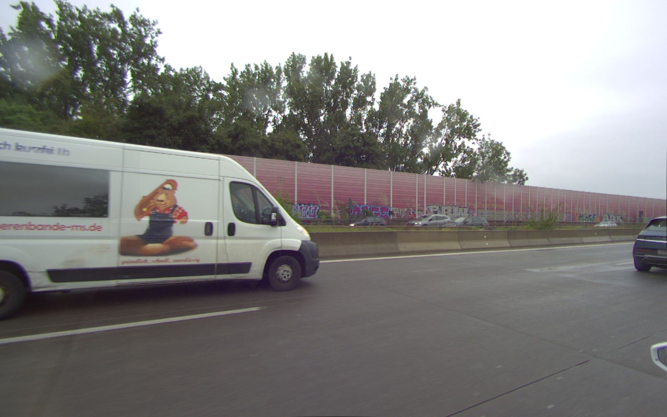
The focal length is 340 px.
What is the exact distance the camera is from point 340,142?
1486 inches

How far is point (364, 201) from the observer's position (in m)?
36.6

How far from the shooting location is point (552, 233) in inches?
745

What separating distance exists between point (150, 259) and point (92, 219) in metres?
0.96

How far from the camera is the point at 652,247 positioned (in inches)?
317

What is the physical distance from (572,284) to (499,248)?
298 inches

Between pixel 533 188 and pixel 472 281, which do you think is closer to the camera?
pixel 472 281

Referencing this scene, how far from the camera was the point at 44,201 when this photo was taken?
465 cm

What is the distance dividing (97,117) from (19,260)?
30.3 meters

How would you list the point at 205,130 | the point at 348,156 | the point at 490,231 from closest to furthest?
the point at 490,231, the point at 205,130, the point at 348,156

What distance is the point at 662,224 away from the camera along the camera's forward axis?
7.91 metres

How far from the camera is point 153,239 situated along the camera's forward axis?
210 inches

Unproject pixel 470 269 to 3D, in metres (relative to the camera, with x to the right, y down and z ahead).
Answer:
(3.55, 1.49, 9.04)

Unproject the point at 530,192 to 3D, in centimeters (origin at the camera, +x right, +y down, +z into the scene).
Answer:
(2972, -268, 5222)

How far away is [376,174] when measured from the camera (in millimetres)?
37437

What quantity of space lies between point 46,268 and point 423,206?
128ft

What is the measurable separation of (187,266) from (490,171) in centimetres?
4582

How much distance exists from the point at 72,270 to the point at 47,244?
1.49 feet

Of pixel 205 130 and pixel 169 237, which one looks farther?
pixel 205 130

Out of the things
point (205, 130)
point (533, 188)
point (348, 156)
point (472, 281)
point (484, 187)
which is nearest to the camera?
point (472, 281)

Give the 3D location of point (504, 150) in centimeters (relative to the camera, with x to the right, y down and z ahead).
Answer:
(2371, -814, 4808)

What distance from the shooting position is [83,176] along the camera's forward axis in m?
4.91

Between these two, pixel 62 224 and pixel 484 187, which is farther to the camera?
pixel 484 187
